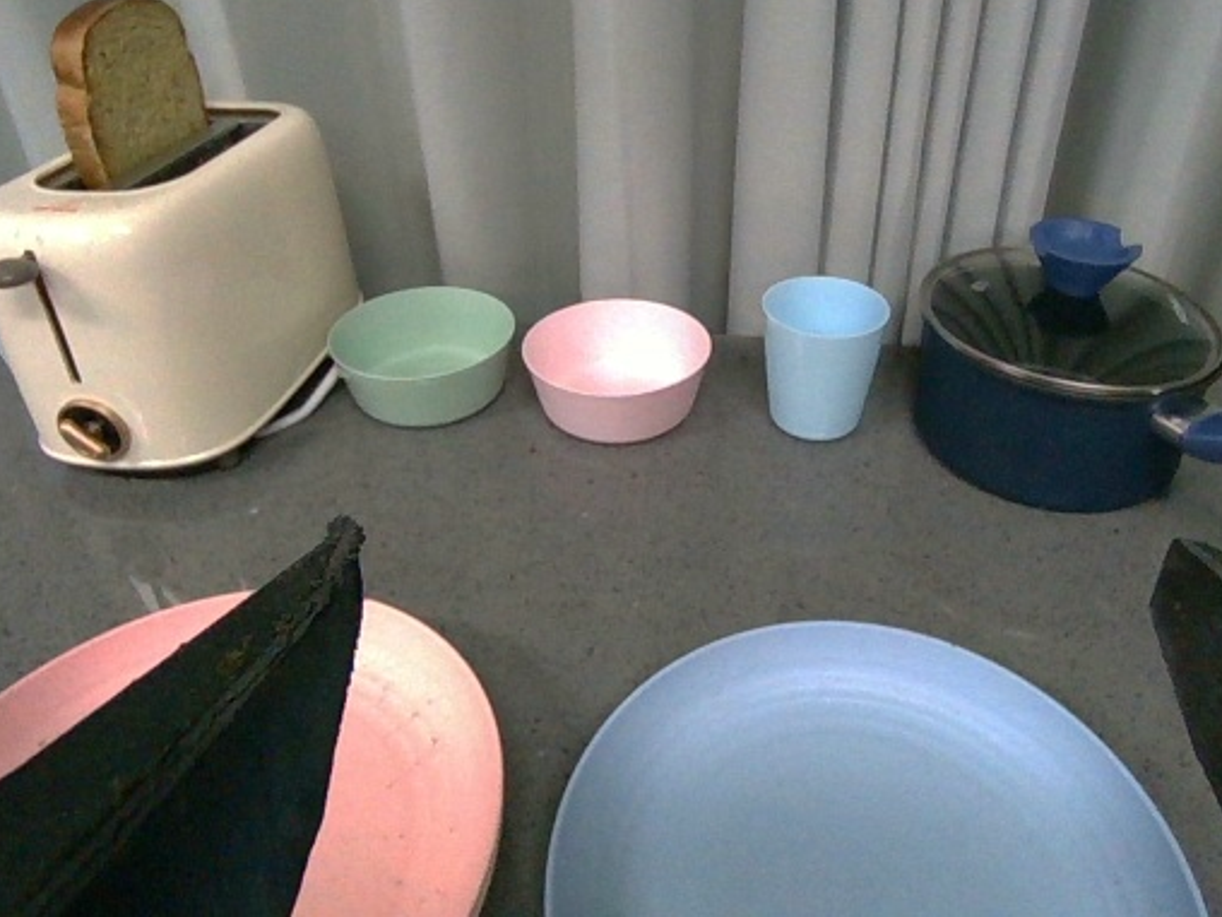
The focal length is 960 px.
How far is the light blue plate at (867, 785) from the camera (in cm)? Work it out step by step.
Actual size: about 20.9 cm
Edge pixels: (576, 768), (1126, 768)
Size in the image = 1126 - 576 = 550 px
Distance from the camera = focal length * actual size / size in the image = 960 * 20.9 / 550 = 36.5 cm
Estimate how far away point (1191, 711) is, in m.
0.094
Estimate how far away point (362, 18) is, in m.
0.635
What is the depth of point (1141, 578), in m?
0.486
